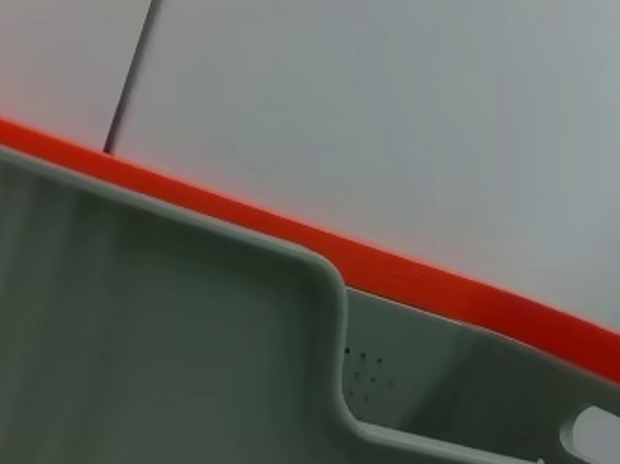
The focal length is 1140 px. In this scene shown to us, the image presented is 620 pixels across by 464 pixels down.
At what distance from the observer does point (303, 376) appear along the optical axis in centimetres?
26.8

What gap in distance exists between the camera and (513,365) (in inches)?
23.13

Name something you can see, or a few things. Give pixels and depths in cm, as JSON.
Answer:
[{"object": "pale panelled wall", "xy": [508, 57], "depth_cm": 60.7}]

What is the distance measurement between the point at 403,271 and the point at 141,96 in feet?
0.528

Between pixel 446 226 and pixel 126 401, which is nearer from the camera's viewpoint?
pixel 126 401

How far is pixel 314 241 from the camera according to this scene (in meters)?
0.552

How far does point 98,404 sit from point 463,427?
368mm

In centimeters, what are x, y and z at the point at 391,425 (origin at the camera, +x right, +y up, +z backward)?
(4.2, -10.1, -58.8)

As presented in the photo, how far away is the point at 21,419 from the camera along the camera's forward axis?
0.821ft

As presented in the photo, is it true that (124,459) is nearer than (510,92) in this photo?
Yes

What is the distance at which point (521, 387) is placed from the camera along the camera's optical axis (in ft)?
1.911

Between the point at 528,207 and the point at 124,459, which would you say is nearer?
the point at 124,459

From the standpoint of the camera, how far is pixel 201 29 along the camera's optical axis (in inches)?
20.29

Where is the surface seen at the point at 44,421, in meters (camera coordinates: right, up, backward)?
(-0.058, -0.042, -0.250)

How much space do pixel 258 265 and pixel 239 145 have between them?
0.284 meters

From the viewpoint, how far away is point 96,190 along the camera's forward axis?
24.1 centimetres

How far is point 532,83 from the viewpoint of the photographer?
619 millimetres
